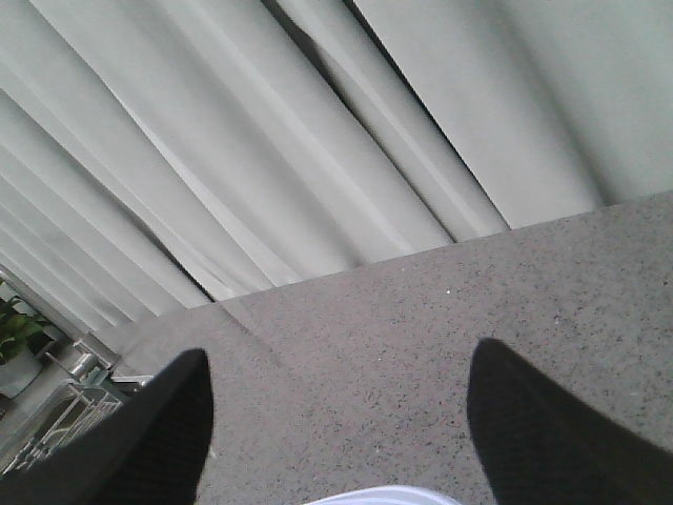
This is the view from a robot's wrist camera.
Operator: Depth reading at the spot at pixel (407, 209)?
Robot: about 63.6 cm
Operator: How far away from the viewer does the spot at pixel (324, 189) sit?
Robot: about 71.5 cm
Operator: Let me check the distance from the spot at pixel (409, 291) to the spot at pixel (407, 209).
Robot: about 10.2 cm
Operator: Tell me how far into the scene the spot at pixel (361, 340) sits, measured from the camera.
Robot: about 60.2 cm
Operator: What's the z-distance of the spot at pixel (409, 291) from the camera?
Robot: about 61.5 cm
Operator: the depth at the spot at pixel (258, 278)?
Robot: about 93.2 cm
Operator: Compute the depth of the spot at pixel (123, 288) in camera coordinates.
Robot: about 131.0 cm
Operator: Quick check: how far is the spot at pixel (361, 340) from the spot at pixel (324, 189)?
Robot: about 22.4 cm
